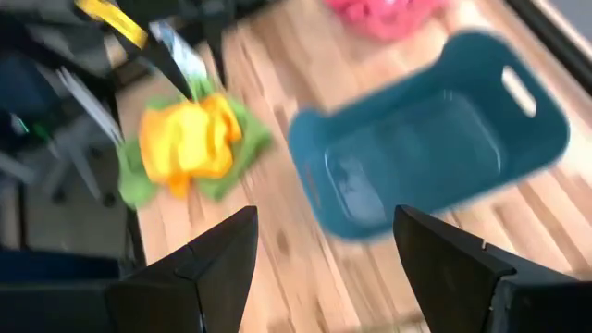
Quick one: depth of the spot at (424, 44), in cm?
49.4 cm

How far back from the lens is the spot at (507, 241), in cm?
38.6 cm

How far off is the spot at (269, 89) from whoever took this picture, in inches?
22.0 in

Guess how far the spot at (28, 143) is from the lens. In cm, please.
70.0 cm

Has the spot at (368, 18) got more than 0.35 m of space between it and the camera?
Yes

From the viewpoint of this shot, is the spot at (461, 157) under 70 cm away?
Yes

